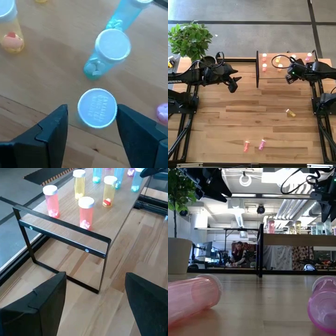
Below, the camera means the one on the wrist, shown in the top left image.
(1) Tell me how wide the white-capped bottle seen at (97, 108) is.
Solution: My estimate is 2.5 cm.
